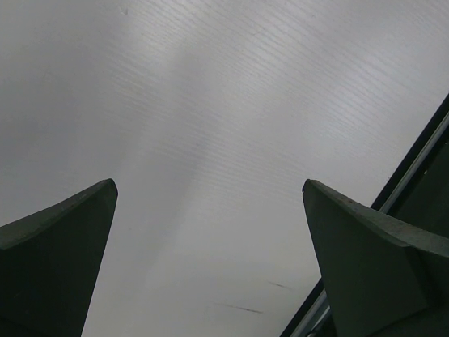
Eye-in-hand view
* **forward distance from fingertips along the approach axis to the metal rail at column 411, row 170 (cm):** 11.7
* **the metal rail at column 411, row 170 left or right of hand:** right
